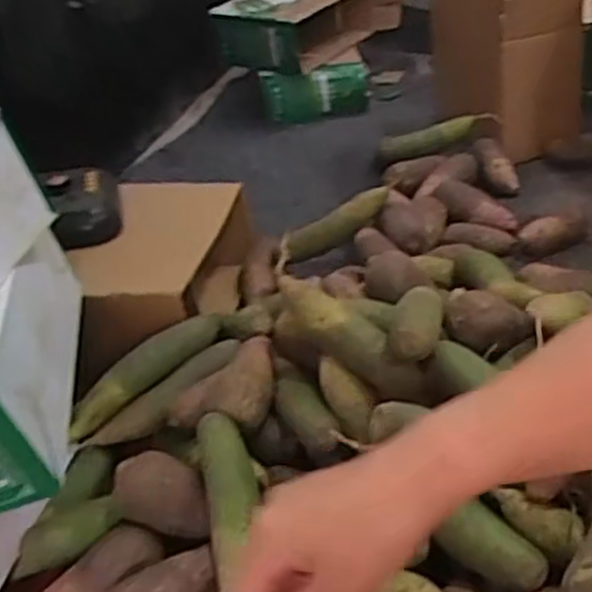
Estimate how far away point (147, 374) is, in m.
0.936
